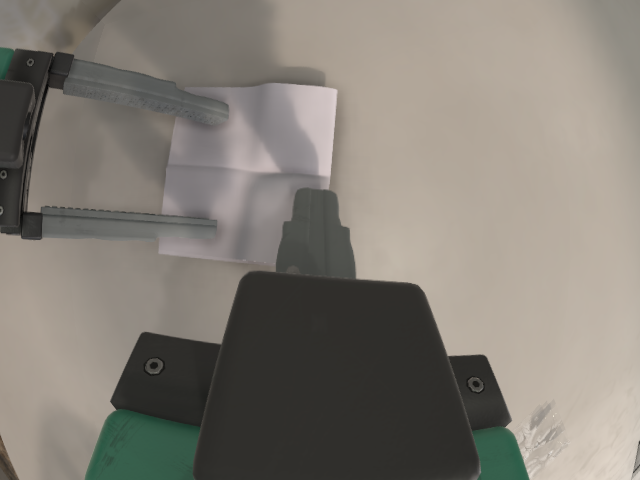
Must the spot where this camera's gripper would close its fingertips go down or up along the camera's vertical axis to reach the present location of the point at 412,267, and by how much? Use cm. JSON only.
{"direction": "down", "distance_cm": 3.7}

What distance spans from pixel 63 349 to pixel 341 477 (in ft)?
0.877

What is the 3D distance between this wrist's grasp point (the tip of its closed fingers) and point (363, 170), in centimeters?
4.9

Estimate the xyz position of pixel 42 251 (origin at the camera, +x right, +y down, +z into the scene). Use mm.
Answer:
(-217, 9, 182)

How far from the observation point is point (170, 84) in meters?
0.148

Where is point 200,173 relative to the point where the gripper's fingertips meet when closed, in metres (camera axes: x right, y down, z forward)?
(-0.073, -0.022, 0.020)

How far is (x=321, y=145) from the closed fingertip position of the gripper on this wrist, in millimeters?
39

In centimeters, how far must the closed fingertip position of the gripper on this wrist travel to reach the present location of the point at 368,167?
5.2

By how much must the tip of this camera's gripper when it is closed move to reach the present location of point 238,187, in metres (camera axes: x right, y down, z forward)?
(-0.048, -0.013, 0.022)

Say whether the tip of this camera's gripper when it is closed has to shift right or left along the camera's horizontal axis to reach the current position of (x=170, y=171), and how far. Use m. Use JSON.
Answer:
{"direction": "left", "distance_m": 0.094}

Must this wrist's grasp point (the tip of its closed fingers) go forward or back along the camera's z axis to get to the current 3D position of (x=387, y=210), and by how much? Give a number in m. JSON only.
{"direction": "forward", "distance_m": 0.031}

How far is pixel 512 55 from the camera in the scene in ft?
0.671

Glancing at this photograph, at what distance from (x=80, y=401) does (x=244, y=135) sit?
24.8 centimetres

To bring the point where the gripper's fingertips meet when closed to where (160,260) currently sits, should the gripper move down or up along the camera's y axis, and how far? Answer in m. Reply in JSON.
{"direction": "down", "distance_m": 0.033}

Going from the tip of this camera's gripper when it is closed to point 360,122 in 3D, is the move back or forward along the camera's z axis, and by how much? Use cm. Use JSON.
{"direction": "forward", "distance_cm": 2.9}

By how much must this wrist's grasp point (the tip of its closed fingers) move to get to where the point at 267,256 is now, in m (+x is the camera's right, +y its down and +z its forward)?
(-0.026, 0.029, 0.006)

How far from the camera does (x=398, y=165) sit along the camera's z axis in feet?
0.651

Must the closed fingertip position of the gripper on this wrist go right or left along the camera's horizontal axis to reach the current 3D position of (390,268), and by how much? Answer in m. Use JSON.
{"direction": "right", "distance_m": 0.047}

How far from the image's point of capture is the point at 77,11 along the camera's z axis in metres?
0.205

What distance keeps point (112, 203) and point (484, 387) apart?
0.747ft
